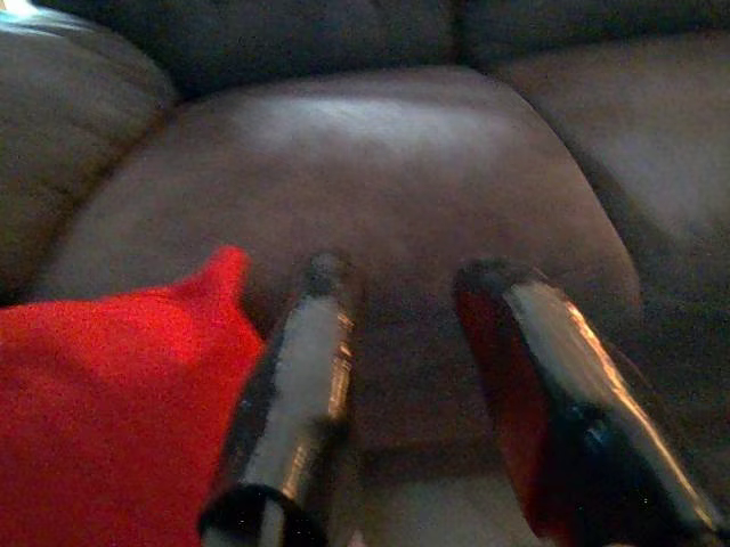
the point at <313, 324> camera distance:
7 cm
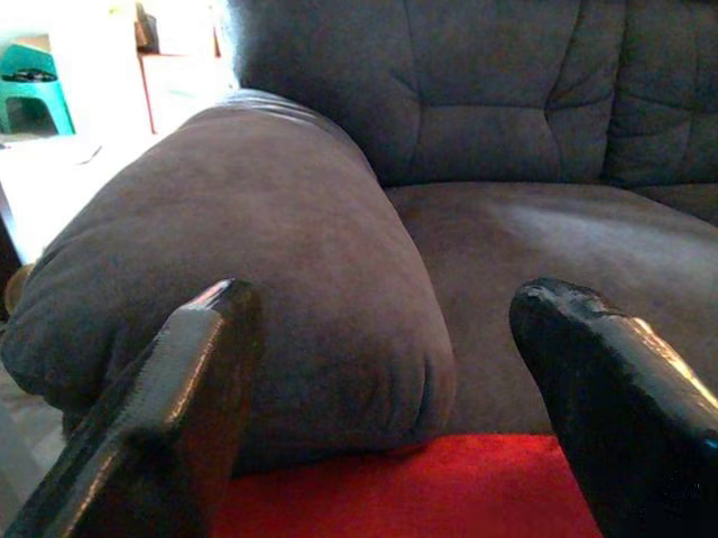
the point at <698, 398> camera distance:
6 cm
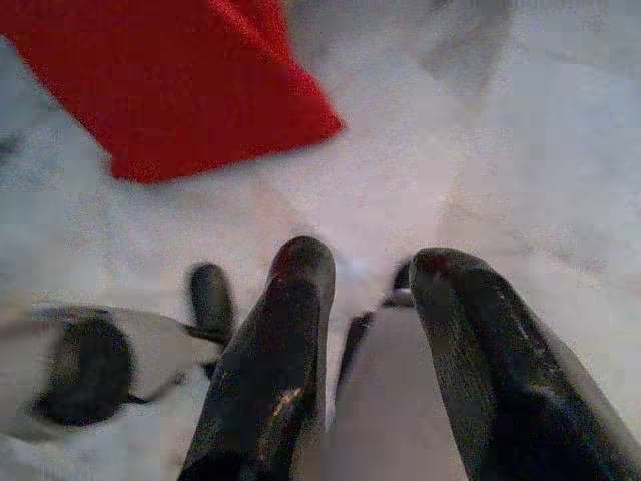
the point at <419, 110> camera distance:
62 cm
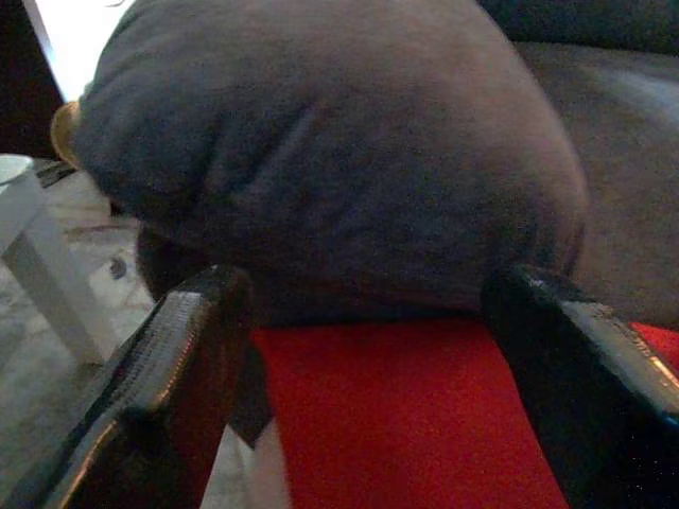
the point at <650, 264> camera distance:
29 cm
